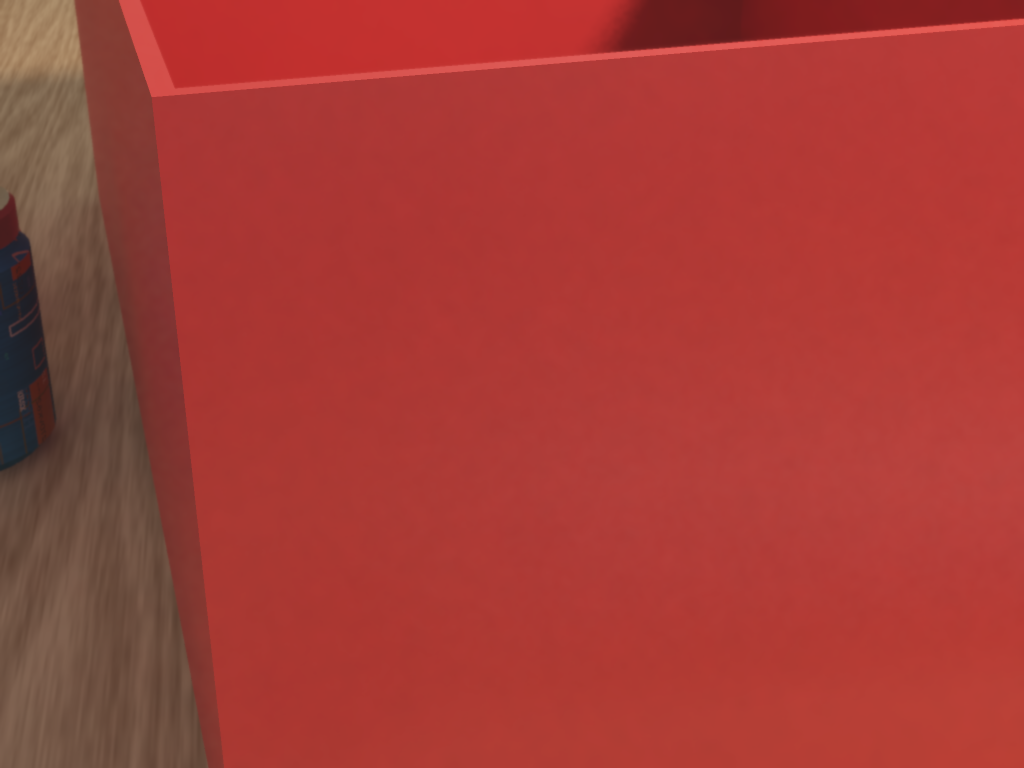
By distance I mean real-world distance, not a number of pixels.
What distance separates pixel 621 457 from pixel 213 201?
0.113 metres

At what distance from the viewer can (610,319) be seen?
34.9 cm

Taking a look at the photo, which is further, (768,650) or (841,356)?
(768,650)

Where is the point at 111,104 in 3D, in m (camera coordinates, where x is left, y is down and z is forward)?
(0.130, -0.091, 0.515)

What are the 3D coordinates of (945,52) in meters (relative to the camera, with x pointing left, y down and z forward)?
(-0.094, -0.072, 0.345)

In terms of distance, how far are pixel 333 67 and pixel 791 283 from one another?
603 mm

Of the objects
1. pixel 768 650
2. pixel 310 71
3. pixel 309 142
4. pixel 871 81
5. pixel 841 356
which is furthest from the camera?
pixel 310 71

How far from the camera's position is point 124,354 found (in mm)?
719

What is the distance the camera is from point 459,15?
925 mm

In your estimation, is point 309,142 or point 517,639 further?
point 517,639

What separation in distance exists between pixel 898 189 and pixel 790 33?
58.6 cm

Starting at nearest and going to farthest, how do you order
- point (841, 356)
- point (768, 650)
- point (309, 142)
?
point (309, 142) < point (841, 356) < point (768, 650)

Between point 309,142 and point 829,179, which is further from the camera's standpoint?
point 829,179

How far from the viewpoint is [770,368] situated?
0.367 metres

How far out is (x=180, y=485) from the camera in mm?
396

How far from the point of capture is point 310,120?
12.23 inches

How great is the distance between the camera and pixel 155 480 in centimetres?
58.9

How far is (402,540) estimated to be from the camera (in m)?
0.358

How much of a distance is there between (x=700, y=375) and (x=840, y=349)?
0.035 meters

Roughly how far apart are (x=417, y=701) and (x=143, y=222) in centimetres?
13.9

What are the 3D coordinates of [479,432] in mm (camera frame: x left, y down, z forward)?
(7, 11, 352)

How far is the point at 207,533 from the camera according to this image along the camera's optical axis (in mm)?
343

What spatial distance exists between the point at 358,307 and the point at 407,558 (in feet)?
0.209
